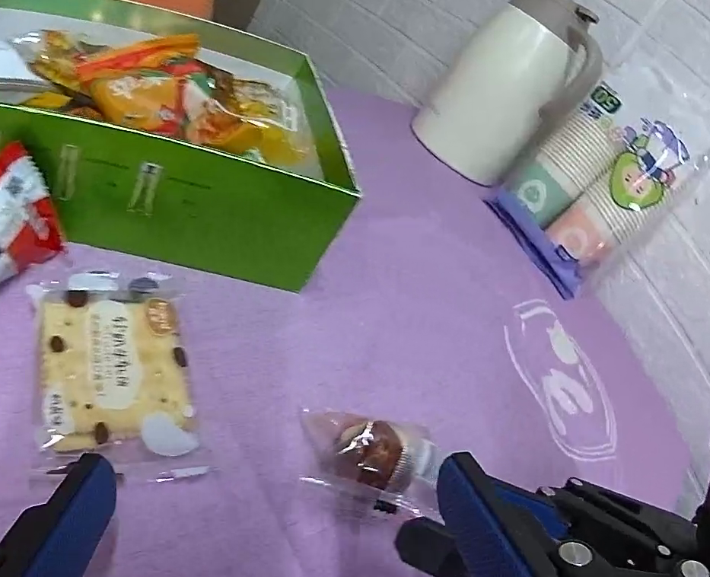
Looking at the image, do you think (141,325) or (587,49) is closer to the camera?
(141,325)

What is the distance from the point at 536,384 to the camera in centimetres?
31.3

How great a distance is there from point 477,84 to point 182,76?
368mm

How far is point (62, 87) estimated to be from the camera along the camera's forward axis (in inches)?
8.55

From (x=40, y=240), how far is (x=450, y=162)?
452mm

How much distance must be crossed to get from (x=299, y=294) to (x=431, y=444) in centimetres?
11.0

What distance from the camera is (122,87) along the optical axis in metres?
0.195

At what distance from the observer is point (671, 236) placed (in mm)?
445

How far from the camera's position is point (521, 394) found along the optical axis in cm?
29.6

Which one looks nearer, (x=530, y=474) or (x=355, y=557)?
(x=355, y=557)

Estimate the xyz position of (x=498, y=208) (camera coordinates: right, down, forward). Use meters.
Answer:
(0.164, -0.091, 0.510)

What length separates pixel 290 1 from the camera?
865 millimetres

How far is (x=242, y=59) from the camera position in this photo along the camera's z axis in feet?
1.102

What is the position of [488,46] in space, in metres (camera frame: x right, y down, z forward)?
(0.157, -0.268, 0.461)

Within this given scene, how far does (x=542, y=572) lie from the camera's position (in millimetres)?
67

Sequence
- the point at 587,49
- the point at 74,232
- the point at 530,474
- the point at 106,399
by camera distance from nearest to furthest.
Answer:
the point at 106,399
the point at 74,232
the point at 530,474
the point at 587,49

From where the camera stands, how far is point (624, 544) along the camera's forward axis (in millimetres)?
144

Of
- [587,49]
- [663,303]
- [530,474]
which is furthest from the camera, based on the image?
[663,303]

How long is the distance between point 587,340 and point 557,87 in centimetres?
27.4

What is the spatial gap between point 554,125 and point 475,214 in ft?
0.468

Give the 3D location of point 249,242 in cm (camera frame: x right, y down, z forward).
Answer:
(-4.9, -2.2, 21.7)

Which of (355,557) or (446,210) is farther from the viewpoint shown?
(446,210)

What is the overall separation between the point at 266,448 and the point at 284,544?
4.0 centimetres
